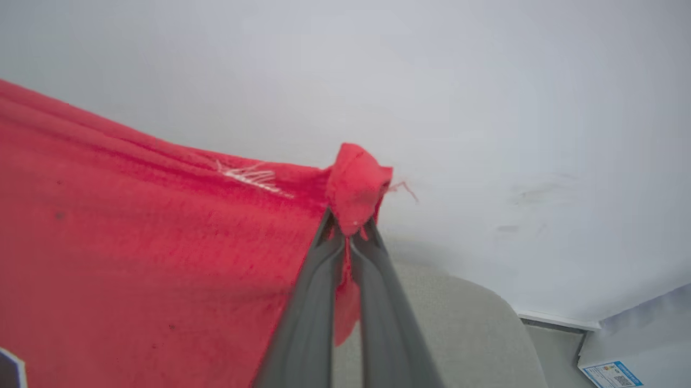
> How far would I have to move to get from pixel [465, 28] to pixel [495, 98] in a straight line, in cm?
approximately 9.9cm
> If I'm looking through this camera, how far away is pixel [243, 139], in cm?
approximately 42.3cm
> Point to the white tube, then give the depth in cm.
not visible
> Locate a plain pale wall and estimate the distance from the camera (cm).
[486, 81], 32.7cm
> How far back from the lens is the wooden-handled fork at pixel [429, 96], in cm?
wooden-handled fork not found
